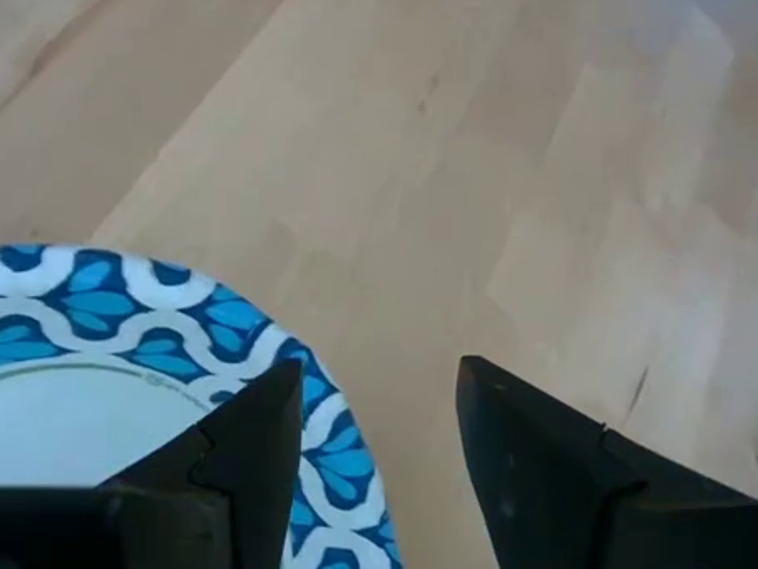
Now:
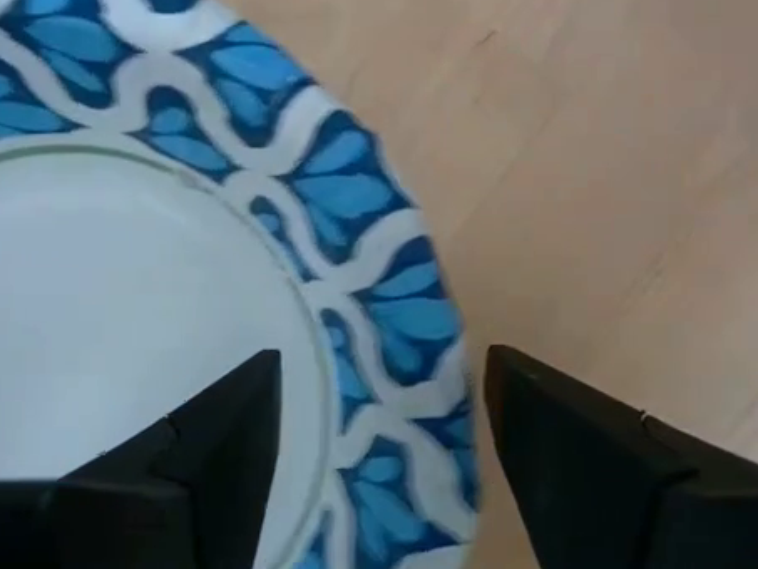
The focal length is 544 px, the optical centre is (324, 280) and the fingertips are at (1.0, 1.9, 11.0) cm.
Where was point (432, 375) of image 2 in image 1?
[365, 498]
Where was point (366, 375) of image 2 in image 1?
[314, 509]
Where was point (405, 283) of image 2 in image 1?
[342, 441]
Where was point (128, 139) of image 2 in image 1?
[110, 357]
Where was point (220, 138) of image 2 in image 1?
[198, 356]
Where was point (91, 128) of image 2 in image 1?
[81, 352]
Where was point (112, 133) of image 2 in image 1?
[99, 353]
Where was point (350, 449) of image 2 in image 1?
[305, 565]
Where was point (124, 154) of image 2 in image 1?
[100, 366]
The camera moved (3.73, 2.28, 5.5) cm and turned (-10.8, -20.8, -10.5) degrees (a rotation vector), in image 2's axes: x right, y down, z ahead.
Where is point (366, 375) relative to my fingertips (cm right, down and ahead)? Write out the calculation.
Same point in image 1: (314, 509)
Lens distortion: small
With the camera's turn undone = (314, 509) rotated by (10.8, 20.8, 10.5) degrees = (480, 416)
Shift in x = 480 − 366 = 114 px
Pixels from centre = 480 − 324 = 156 px
Depth = (focal length × move right − pixels from centre × move ahead) / shift = (544 × 3.73 − 156 × 5.5) / 114 = (2029.12 − 858) / 114 = 1171.12 / 114 = 10.3 cm
Right of the camera = (x − centre x) × depth / focal length = (366 − 324) × 10.3 / 544 = 0.8 cm
Down from the camera = (y − centre y) × depth / focal length = (375 − 280) × 10.3 / 544 = 1.8 cm
Offset = (right, down, depth) − fingertips = (0.8, 1.8, 10.3) − (1.0, 1.9, 11.0) = (-0.2, -0.1, -0.7) cm
If I closed now, would that point be between the fingertips? yes
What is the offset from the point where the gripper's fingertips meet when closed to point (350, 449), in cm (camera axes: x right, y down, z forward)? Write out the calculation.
Same point in image 1: (305, 565)
Lens distortion: small
With the camera's turn undone = (305, 565) rotated by (10.8, 20.8, 10.5) degrees = (460, 462)
Shift in x = 460 − 350 = 110 px
Pixels from centre = 460 − 324 = 136 px
Depth = (focal length × move right − pixels from centre × move ahead) / shift = (544 × 3.73 − 136 × 5.5) / 110 = (2029.12 − 748) / 110 = 1281.12 / 110 = 11.6 cm
Right of the camera = (x − centre x) × depth / focal length = (350 − 324) × 11.6 / 544 = 0.6 cm
Down from the camera = (y − centre y) × depth / focal length = (449 − 280) × 11.6 / 544 = 3.6 cm
Offset = (right, down, depth) − fingertips = (0.6, 3.6, 11.6) − (1.0, 1.9, 11.0) = (-0.4, 1.7, 0.6) cm
If I closed now, would that point be between the fingertips? no
